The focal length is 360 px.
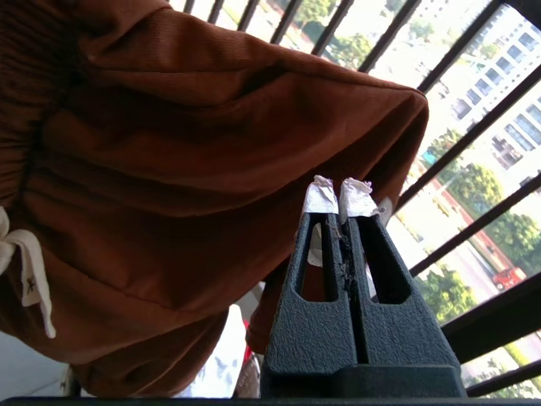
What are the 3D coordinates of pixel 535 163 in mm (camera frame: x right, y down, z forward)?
(409, -62, 522)

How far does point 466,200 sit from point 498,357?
0.318 m

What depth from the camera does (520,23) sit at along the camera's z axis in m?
0.486

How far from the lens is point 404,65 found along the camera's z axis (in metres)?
0.637

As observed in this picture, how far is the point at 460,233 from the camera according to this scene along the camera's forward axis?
2.111ft

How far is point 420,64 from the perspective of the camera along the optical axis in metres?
0.615

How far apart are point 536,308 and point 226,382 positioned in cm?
53.7

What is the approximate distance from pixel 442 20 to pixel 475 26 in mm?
57

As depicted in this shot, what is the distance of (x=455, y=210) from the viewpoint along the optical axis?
641 mm

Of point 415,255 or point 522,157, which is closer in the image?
point 522,157

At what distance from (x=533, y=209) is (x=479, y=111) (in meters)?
0.180

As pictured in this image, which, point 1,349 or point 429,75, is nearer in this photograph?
point 429,75

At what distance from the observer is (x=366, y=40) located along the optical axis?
0.682m

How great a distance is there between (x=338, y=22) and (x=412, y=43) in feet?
0.562

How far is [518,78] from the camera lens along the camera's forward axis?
507mm

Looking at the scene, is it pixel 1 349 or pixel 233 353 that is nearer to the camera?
pixel 233 353

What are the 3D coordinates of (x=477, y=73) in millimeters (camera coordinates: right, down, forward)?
(329, -207, 548)

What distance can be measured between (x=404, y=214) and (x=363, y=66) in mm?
307

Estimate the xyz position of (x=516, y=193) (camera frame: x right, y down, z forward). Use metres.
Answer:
(0.402, -0.016, 0.555)

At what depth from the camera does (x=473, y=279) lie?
658 millimetres

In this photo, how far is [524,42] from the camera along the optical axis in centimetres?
49.0
